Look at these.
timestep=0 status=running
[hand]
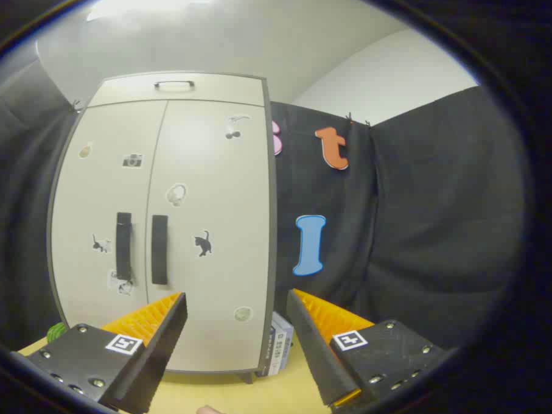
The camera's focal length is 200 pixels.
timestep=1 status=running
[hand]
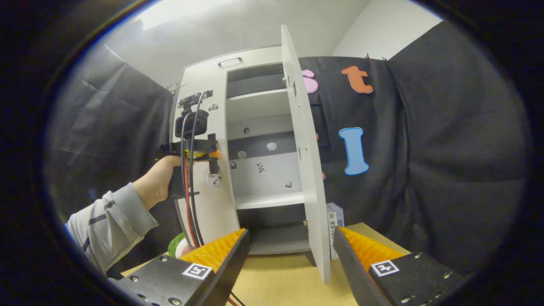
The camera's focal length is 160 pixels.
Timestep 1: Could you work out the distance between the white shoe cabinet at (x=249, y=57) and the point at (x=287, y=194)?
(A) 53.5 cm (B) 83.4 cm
A
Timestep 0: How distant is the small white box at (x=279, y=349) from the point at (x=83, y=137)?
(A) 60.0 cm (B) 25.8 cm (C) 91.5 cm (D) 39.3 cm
C
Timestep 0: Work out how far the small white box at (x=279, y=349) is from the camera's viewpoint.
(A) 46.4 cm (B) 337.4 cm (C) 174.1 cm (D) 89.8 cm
A
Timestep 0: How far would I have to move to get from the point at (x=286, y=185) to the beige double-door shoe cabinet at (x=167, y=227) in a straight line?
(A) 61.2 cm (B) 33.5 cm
A
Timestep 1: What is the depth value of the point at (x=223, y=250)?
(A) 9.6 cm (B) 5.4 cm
A
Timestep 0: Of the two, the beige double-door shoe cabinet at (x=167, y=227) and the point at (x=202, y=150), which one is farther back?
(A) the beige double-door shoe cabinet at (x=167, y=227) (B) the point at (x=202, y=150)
B
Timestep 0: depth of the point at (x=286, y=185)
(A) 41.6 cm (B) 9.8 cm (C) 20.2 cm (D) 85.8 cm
D
